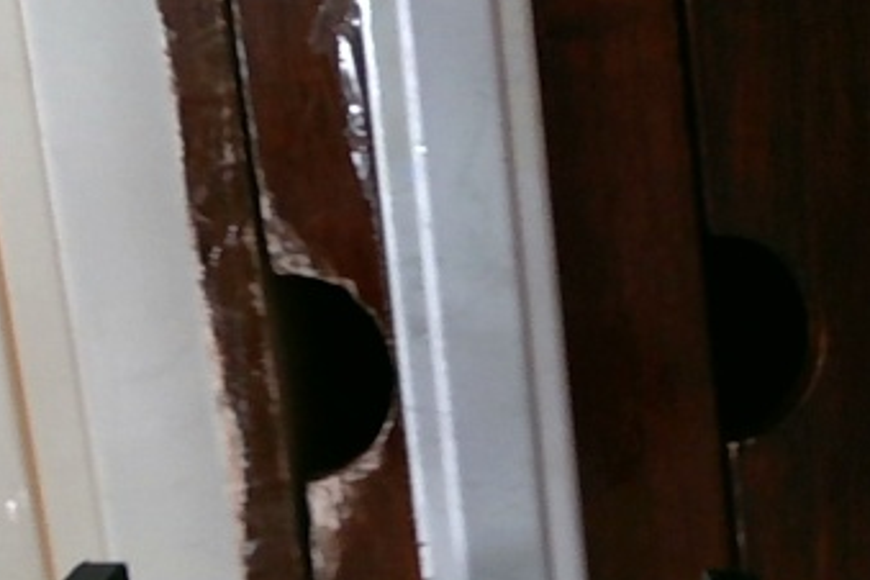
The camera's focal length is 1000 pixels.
In the camera picture, the vertical way to aim at the bar handle at [468, 404] is up.
Seen from the wrist camera, the bar handle at [468, 404] is offset from the fingertips by 1 cm to the right.
